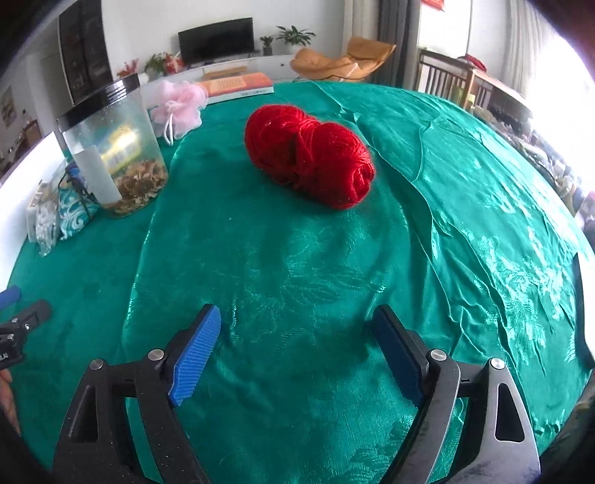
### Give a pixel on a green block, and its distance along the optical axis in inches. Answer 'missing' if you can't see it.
missing

